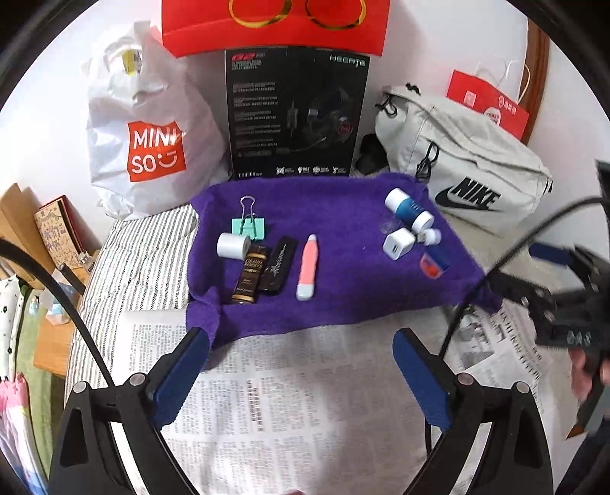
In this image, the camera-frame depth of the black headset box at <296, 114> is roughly 30.3 centimeters.
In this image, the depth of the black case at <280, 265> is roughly 25.2 centimeters.
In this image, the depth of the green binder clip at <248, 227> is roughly 28.2 centimeters.
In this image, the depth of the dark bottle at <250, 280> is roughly 23.9 centimeters.
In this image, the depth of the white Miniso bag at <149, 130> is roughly 21.1 centimeters.
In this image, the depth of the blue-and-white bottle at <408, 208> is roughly 30.4 centimeters.
